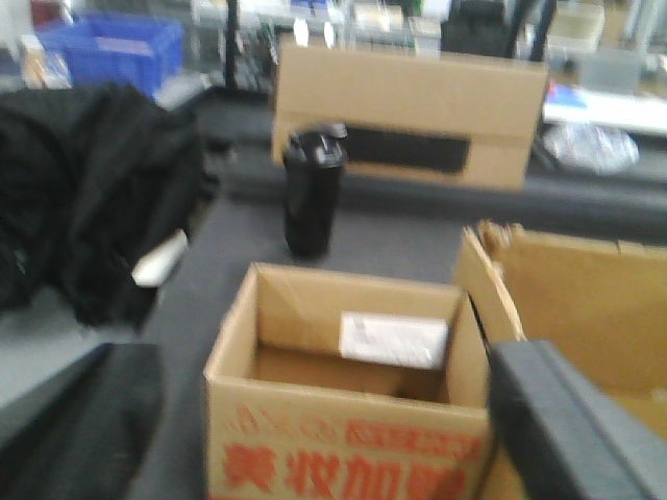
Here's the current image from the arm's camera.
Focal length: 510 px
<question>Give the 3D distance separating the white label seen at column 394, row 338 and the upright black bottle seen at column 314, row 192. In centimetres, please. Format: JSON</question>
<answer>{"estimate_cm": 24.4}</answer>
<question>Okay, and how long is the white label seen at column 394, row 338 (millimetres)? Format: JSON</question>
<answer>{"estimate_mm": 102}</answer>
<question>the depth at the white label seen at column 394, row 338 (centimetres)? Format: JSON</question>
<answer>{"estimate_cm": 49.3}</answer>
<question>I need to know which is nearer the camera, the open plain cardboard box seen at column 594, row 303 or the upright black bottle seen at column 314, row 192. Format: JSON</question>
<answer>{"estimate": "open plain cardboard box"}</answer>
